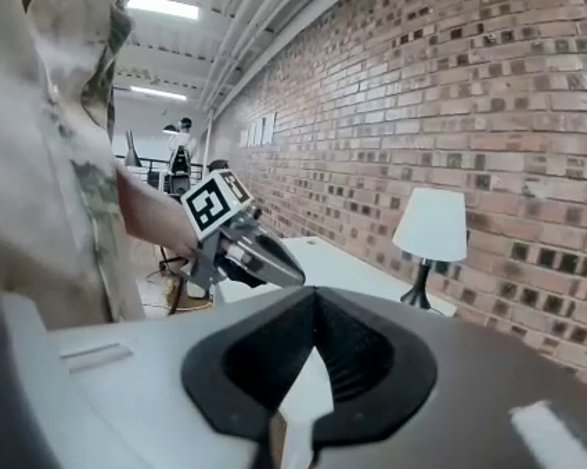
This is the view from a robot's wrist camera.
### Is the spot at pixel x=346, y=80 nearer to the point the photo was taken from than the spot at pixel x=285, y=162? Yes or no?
Yes.

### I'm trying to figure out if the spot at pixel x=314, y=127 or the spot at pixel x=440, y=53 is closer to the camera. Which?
The spot at pixel x=440, y=53.

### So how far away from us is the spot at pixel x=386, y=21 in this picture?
Approximately 603 millimeters.

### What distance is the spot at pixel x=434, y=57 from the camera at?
Approximately 486 millimeters.

